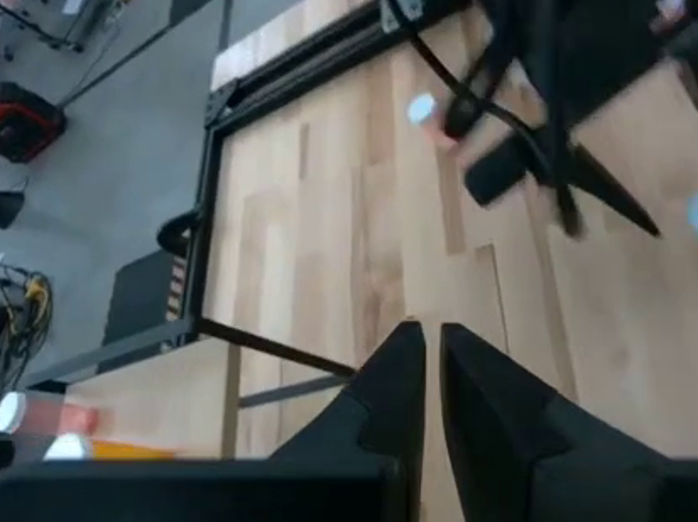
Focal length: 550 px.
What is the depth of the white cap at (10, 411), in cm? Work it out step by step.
Real size ~ 2.6 cm
Endpoints: (4, 431), (17, 393)
Size in the image = sqrt((17 - 4)**2 + (431 - 393)**2) = 40 px
Distance from the camera = focal length * real size / size in the image = 550 * 2.6 / 40 = 35.8 cm
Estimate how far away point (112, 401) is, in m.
0.41
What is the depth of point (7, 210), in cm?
322.4
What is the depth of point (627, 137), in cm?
41.5
